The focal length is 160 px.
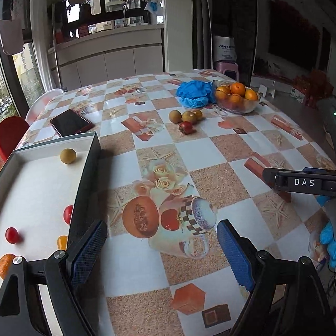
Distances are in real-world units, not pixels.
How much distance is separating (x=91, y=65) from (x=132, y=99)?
1.335 metres

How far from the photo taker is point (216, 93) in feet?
1.118

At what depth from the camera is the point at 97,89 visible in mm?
521

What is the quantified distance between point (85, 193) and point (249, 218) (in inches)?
7.91

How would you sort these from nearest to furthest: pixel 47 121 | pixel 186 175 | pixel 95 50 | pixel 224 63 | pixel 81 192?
pixel 81 192
pixel 186 175
pixel 47 121
pixel 95 50
pixel 224 63

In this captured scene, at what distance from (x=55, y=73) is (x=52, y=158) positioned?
61.03 inches

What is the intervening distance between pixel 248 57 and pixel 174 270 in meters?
2.586

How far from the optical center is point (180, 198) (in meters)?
0.194

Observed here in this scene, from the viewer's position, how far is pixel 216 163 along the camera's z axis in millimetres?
234

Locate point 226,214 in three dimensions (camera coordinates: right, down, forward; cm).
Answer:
(6.8, 5.4, 17.5)

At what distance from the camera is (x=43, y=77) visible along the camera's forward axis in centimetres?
107.2

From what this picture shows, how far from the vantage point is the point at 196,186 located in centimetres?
20.6

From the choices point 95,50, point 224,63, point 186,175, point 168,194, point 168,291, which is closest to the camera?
point 168,291

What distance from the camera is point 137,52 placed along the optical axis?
128.6 centimetres

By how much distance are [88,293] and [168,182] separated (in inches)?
6.44

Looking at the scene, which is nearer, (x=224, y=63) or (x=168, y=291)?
(x=168, y=291)

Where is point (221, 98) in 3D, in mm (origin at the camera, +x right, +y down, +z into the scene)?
(122, -160, 337)

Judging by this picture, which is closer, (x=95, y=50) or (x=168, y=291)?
(x=168, y=291)

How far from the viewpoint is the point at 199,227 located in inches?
6.56

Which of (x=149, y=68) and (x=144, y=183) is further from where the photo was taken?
(x=149, y=68)

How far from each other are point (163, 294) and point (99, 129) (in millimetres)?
307

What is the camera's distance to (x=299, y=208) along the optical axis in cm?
17.3

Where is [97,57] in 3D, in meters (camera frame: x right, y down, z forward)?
(-0.659, -1.085, 1.194)
